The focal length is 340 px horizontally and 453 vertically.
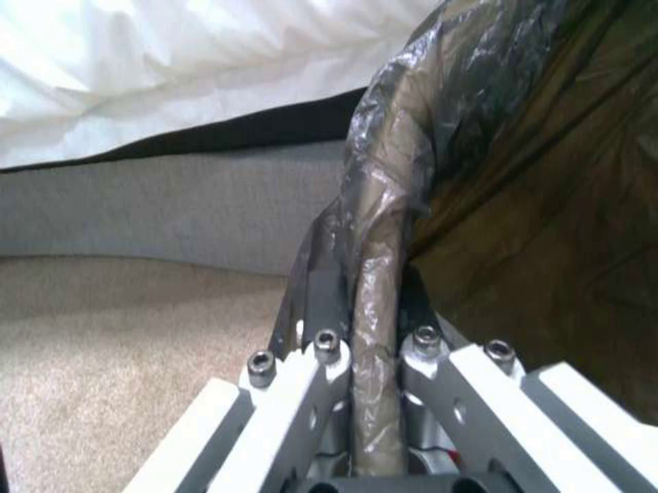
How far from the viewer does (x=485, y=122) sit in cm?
13.3

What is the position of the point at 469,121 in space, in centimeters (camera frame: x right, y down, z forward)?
(5.4, -3.7, 12.8)

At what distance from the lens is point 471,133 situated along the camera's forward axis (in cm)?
13.1

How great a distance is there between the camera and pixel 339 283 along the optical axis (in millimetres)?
121

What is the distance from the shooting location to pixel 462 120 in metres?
0.126

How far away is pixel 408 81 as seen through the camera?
0.119 m

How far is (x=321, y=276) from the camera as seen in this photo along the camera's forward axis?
12.4 centimetres

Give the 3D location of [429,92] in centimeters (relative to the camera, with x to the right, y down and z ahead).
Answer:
(3.6, -4.2, 11.9)

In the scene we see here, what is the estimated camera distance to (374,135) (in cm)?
11.9

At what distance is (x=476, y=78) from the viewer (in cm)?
12.3

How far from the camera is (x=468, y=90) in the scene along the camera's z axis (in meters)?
0.123
